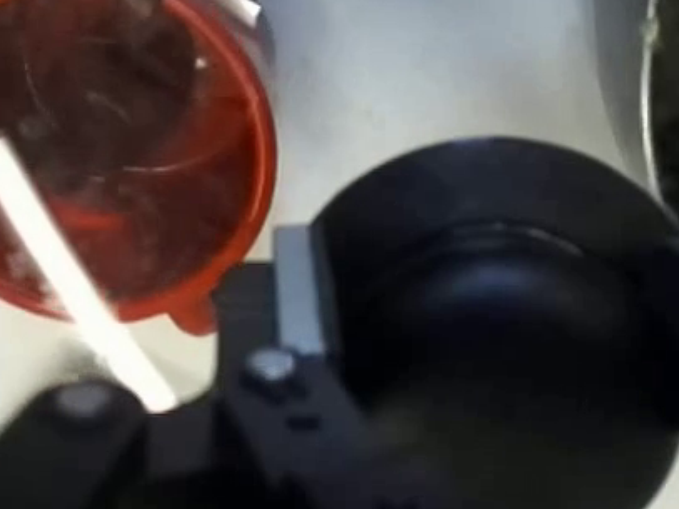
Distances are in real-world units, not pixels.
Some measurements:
[request] distance the point at [261, 311] and the point at [429, 247]
[reply] around 1.0 in
[request] Tell me how far into the scene the point at [596, 10] sits, measured from the camera.
[reply] around 14.1 in
[request] Could you figure out which of the point at [271, 433] and the point at [429, 247] is farther away?
[reply] the point at [429, 247]
[request] Estimate depth: the point at [591, 391].
[reply] around 6.1 in
[request] Could you estimate how far the point at [431, 166] is from the camera?
[reply] around 6.7 in
[request] Going by depth from the camera, is the point at [261, 311] the nearer one relative to the point at [336, 167]? Return a boolean.
[reply] true
[request] Using depth, how far is the point at [431, 166] from the point at [596, 10]?
[reply] around 8.1 in
